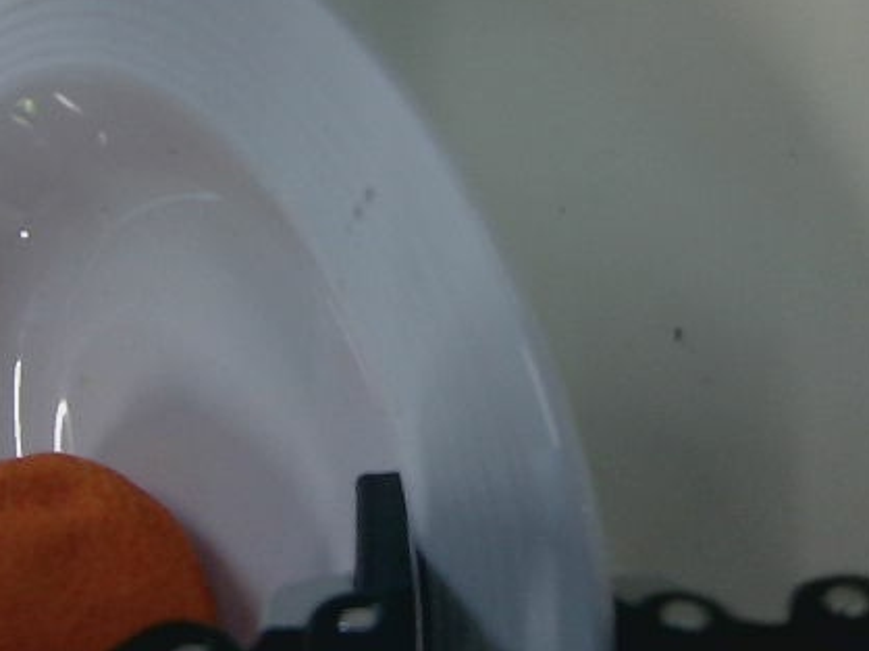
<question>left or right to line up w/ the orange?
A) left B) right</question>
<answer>A) left</answer>
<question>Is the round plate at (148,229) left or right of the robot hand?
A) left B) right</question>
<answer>A) left</answer>
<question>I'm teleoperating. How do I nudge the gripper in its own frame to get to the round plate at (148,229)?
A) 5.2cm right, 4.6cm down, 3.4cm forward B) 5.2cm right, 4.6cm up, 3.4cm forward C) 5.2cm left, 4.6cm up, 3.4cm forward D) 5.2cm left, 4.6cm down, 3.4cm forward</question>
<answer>C) 5.2cm left, 4.6cm up, 3.4cm forward</answer>
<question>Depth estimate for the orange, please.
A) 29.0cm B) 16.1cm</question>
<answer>B) 16.1cm</answer>
